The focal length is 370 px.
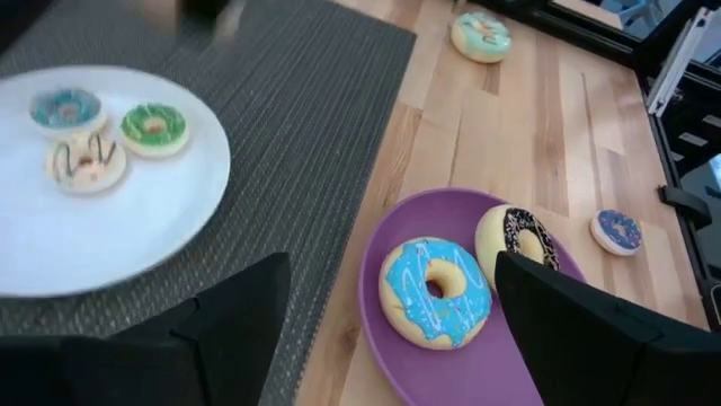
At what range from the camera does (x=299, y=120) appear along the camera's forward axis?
1.159 ft

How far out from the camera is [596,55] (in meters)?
0.583

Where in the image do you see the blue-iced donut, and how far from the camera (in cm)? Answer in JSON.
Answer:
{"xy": [434, 292], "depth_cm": 27.2}

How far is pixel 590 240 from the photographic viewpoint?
364mm

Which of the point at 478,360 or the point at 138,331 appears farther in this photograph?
the point at 478,360

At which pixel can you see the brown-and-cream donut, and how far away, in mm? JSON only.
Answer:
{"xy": [521, 239], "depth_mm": 282}

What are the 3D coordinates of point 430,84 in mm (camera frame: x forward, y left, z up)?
(435, -81, 147)

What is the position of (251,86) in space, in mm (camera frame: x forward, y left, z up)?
(361, 111, 120)

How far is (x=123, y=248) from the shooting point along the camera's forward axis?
24.6 centimetres

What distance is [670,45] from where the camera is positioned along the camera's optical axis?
54.6 cm

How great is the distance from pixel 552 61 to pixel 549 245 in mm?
368

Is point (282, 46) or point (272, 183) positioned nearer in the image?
point (272, 183)

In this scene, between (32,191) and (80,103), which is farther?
(80,103)

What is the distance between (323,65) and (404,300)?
0.281 meters

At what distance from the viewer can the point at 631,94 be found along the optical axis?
0.546m

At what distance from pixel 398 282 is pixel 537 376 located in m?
0.167

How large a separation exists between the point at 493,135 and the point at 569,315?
371 mm

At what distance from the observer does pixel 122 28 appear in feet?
1.179

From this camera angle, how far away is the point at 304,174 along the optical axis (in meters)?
0.321
